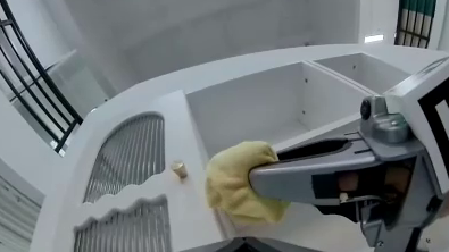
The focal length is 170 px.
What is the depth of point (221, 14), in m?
2.56
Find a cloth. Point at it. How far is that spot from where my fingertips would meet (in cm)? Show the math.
Where the fingertips would meet: at (253, 228), depth ≈ 11.0 cm
Cloth: at (237, 182), depth ≈ 15.4 cm
Ahead = object depth - fingertip depth = 15.4 - 11.0 = 4.4 cm
Right of the fingertips ≈ -1.2 cm
Down from the fingertips ≈ -2.4 cm
Total distance = √(ahead² + right² + down²) = √(4.4² + (-1.2)² + (-2.4)²) = 5.2 cm
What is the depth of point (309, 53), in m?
1.20
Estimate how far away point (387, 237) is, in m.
0.10
